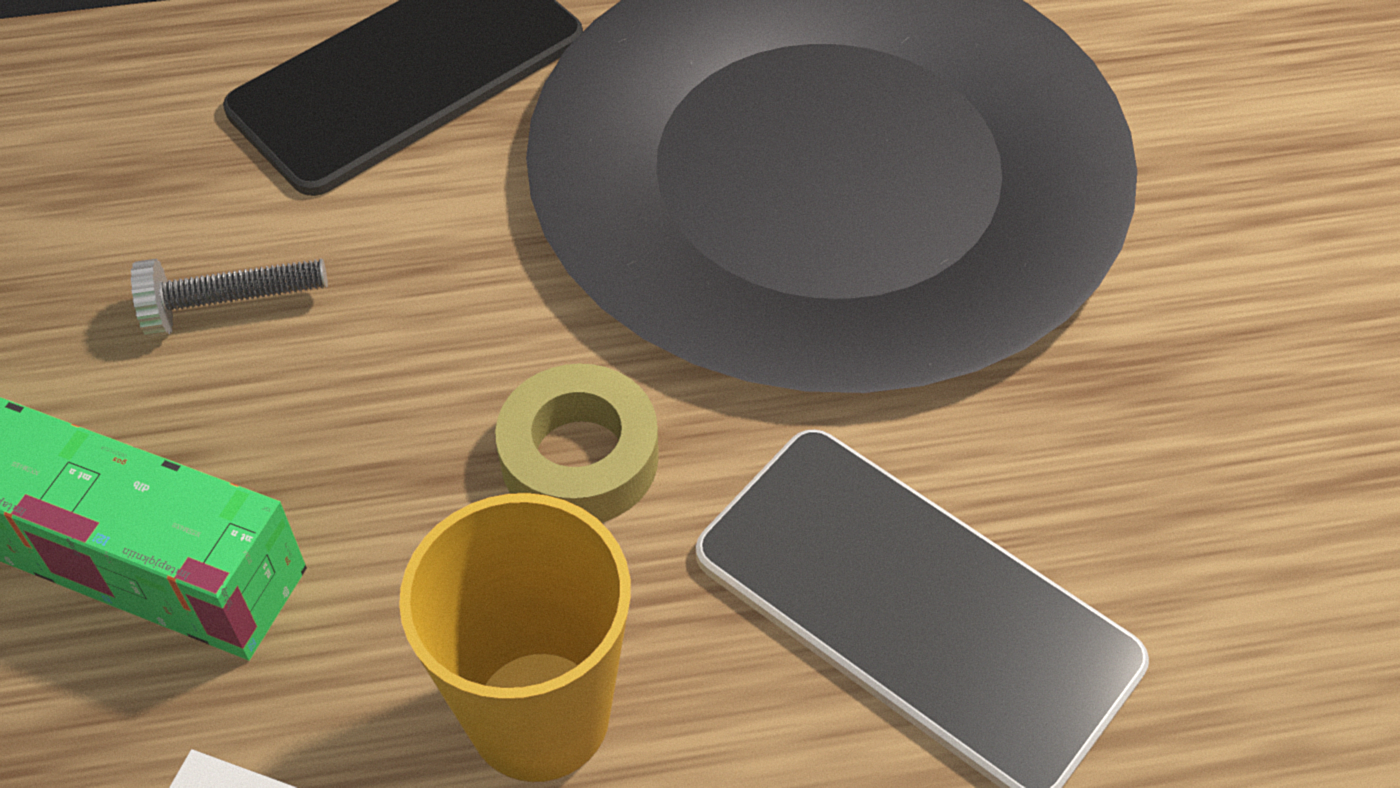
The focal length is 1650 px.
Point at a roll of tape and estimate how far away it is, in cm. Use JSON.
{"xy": [580, 403], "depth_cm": 59.6}
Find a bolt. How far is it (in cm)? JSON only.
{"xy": [212, 289], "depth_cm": 62.0}
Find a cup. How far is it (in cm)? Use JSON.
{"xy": [521, 628], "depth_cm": 53.5}
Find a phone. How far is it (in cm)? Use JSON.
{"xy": [392, 83], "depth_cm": 69.5}
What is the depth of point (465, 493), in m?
0.588
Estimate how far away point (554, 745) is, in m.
0.495
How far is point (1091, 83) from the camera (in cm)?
68.6
